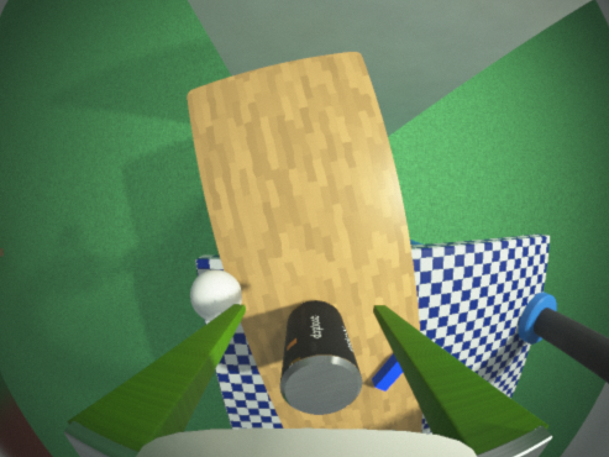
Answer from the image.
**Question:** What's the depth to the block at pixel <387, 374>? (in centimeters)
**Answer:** Roughly 28.6 cm.

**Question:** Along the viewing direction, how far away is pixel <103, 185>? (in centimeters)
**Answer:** Around 116.3 cm.

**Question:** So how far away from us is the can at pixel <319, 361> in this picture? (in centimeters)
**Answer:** 17.4 cm from the camera.

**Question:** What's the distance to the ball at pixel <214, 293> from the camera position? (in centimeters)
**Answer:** Close to 23.8 cm.

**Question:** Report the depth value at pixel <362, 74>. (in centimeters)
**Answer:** Approximately 26.7 cm.

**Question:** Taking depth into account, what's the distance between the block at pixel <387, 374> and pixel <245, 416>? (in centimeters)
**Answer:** I get 22.0 cm.

